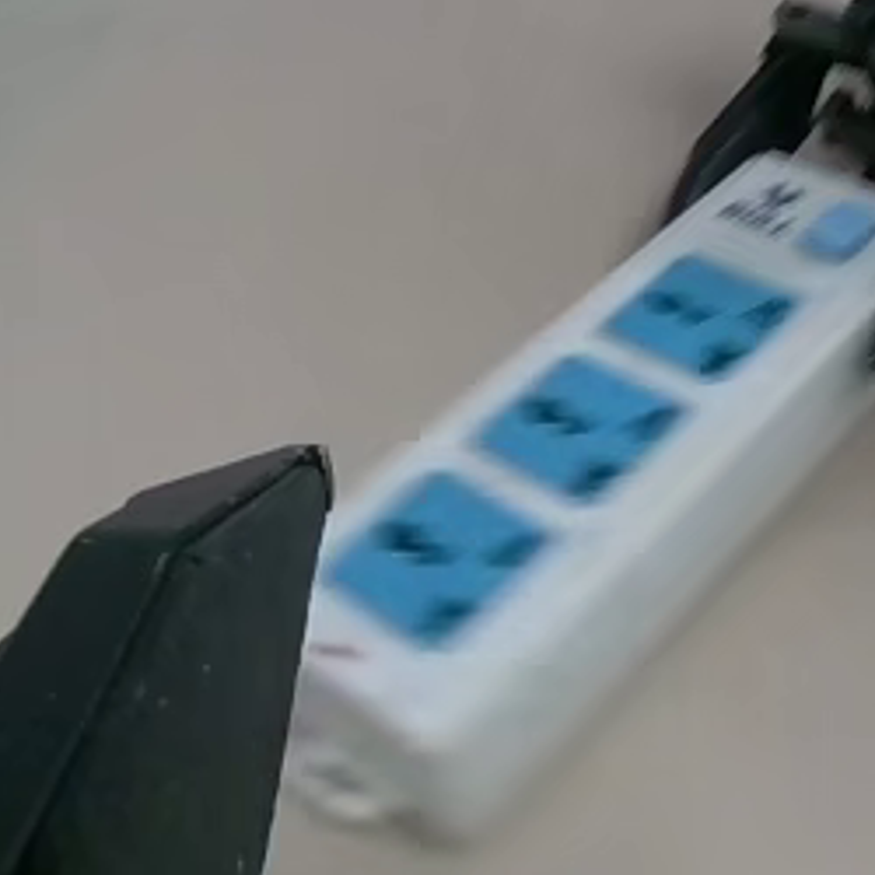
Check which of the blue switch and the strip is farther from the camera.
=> the blue switch
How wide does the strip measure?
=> 6.4 centimeters
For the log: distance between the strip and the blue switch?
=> 9.4 centimeters
